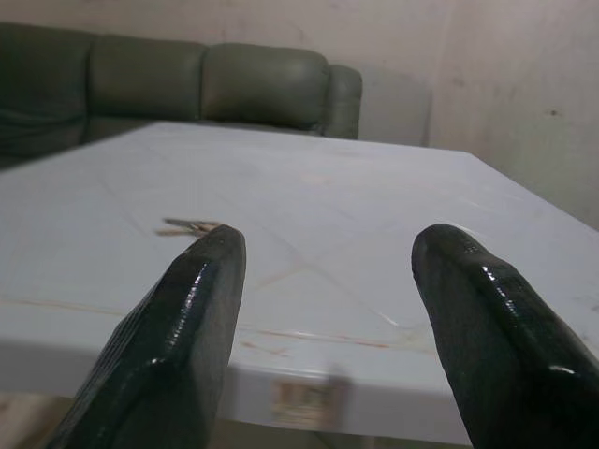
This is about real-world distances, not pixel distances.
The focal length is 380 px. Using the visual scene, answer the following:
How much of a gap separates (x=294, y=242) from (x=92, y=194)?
0.238m

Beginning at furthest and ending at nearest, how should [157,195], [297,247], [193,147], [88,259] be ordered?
1. [193,147]
2. [157,195]
3. [297,247]
4. [88,259]

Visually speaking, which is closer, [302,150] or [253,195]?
[253,195]

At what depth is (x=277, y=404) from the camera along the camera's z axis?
194mm

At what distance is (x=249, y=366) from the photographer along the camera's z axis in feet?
0.641

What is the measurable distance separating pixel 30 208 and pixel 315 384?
329 mm

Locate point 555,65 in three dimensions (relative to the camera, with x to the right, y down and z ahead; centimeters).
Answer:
(62.5, -37.4, 92.7)

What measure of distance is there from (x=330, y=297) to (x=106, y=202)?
266mm

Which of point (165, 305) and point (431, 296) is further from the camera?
point (431, 296)

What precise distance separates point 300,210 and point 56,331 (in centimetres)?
26.2

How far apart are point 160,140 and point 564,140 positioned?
889mm

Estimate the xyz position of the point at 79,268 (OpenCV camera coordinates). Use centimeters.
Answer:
(-15.4, 3.5, 26.7)

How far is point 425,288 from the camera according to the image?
0.098 metres

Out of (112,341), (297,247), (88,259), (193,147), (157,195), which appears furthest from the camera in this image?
(193,147)

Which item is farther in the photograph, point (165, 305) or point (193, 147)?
point (193, 147)

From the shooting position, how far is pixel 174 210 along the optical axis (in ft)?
1.269

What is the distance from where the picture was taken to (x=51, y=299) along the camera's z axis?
23.1 centimetres

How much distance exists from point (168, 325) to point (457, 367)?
0.057 m

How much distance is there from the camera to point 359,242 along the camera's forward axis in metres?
0.353

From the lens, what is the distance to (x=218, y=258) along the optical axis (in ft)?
0.257

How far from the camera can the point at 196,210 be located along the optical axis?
0.390m

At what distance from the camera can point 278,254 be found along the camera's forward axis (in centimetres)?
31.5

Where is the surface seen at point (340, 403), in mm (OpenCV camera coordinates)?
(21, 93, 193)
